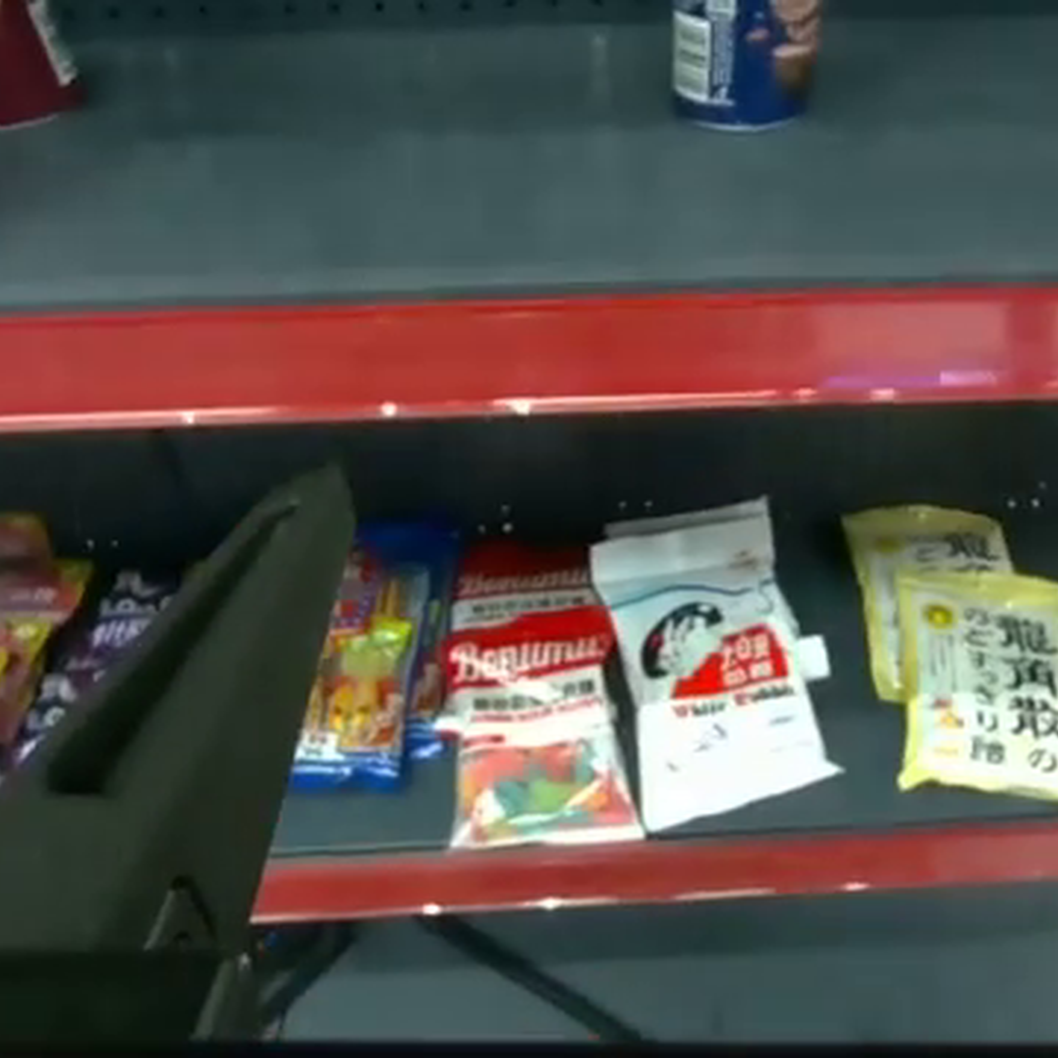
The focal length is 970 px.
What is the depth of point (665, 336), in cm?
34.5
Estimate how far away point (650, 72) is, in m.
0.500
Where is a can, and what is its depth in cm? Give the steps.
Pixel: (727, 57)
Edges: (674, 64), (812, 64)
Size in pixels = 812 − 674 = 138 px
True size ≈ 6.2 cm
Distance from the camera = focal length × true size / size in pixels = 970 × 6.2 / 138 = 43.6 cm
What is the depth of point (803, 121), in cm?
44.6
